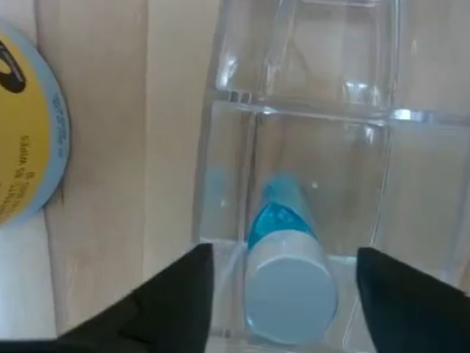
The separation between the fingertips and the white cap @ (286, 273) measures 3 centimeters.
